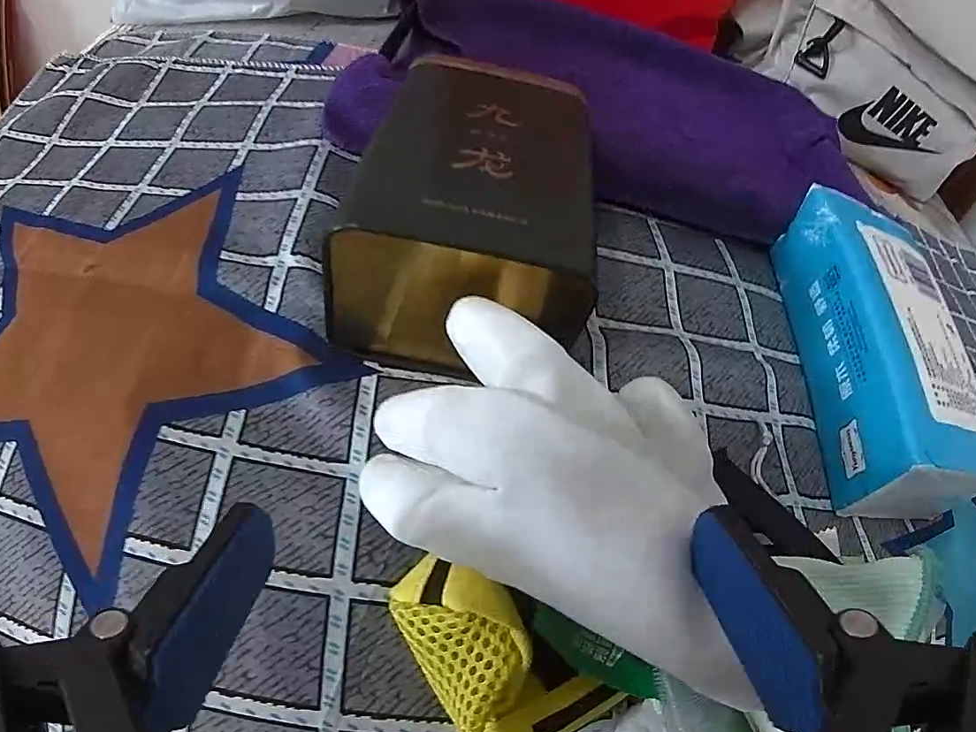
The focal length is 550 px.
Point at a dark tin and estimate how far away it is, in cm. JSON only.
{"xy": [475, 224], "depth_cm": 14.8}
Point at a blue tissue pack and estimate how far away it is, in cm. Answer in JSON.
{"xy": [890, 356], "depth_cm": 17.6}
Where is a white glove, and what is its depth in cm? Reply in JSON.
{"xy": [545, 471], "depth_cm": 11.3}
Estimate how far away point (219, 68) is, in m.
0.275
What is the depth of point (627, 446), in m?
0.121
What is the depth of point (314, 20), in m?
0.328
